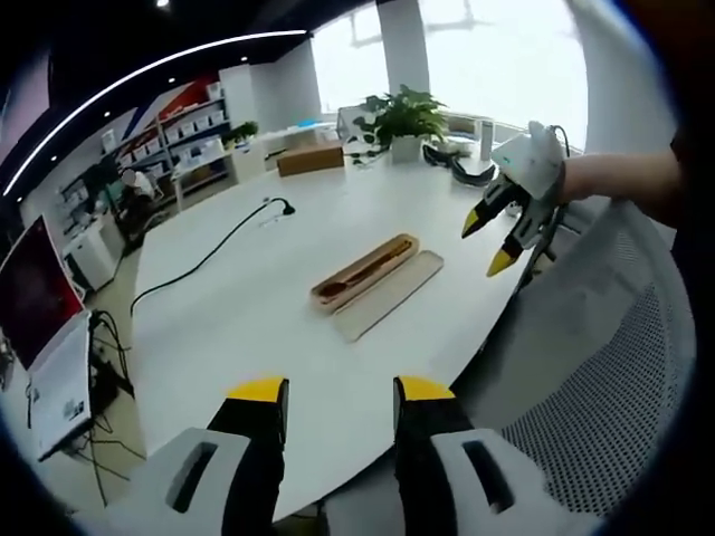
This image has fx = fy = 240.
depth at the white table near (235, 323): 15 inches
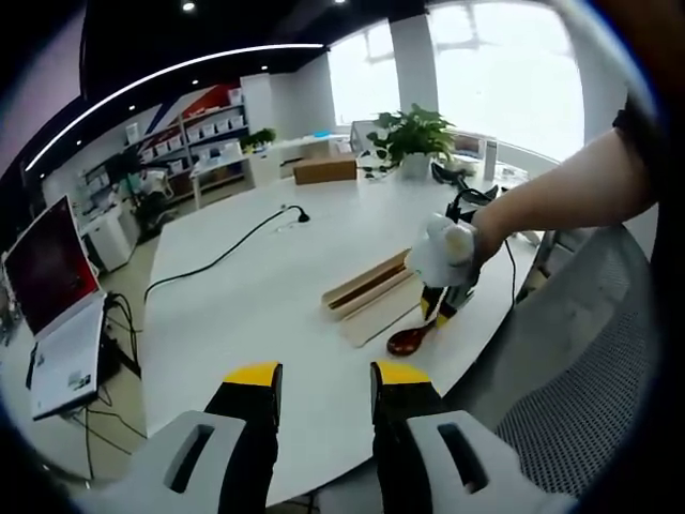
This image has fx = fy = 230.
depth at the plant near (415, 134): 34 inches
